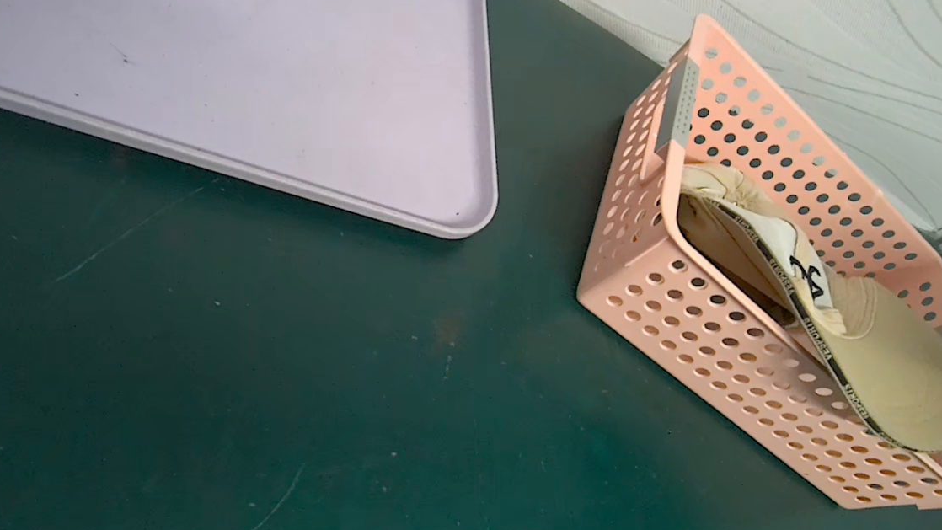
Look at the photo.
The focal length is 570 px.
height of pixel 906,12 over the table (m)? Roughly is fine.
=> roughly 0.12 metres
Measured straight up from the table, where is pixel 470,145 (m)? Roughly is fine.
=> roughly 0.00 metres
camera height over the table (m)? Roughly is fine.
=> roughly 0.23 metres
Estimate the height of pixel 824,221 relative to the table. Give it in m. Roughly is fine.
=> roughly 0.04 metres
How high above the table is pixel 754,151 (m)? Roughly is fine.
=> roughly 0.04 metres
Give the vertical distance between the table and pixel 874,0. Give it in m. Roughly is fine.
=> roughly 0.11 metres
